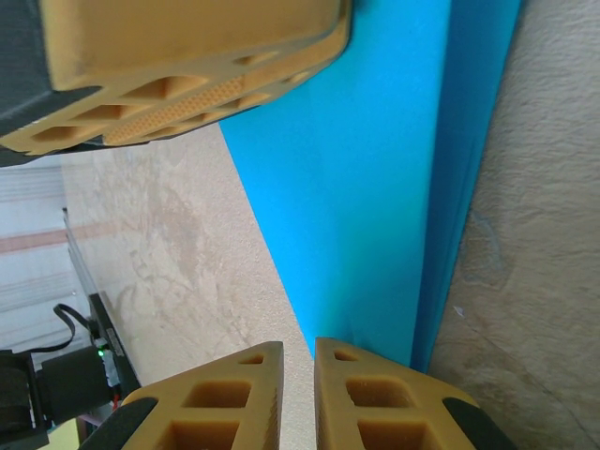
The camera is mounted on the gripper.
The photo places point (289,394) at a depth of 5.0 in.
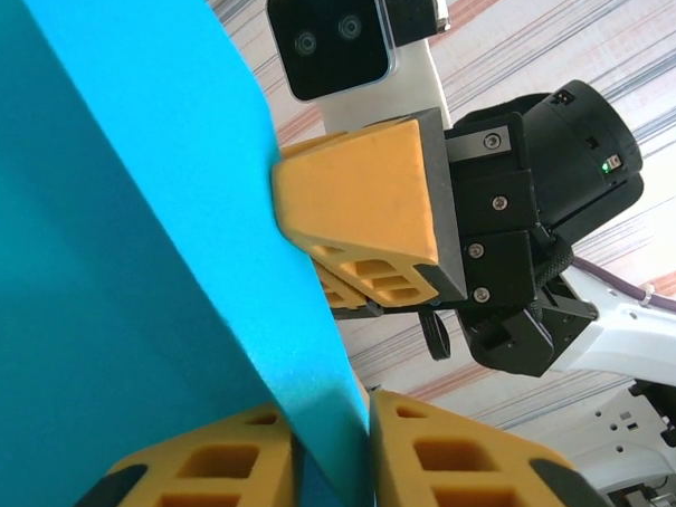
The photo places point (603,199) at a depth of 8.6 in.
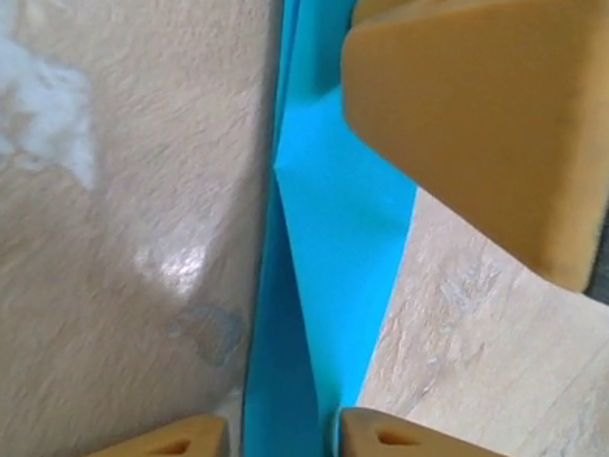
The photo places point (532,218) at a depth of 2.8 in.
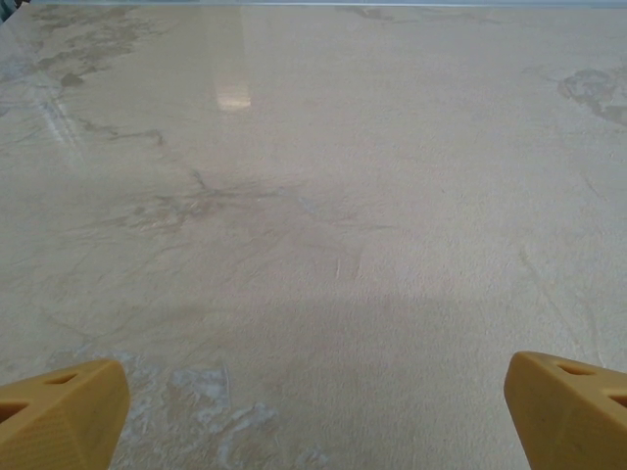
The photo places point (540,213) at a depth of 8.0 in.
